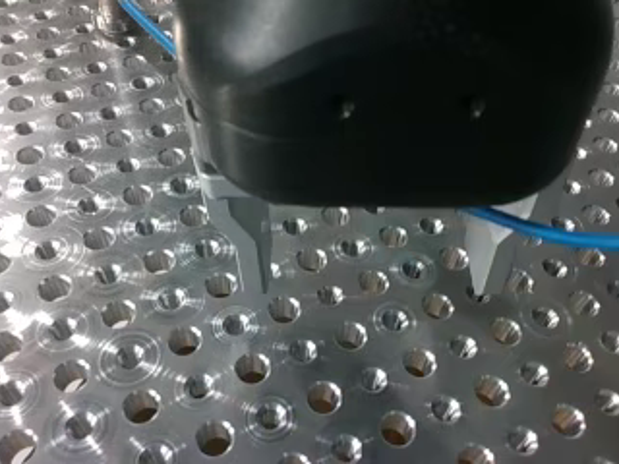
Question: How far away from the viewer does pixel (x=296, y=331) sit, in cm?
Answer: 16.4

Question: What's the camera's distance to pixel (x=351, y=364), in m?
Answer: 0.159

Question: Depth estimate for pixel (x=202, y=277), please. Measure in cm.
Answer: 17.4

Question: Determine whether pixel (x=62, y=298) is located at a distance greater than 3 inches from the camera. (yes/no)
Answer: yes

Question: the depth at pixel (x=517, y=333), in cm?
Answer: 16.8

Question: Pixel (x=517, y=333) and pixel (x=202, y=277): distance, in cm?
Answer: 9.4

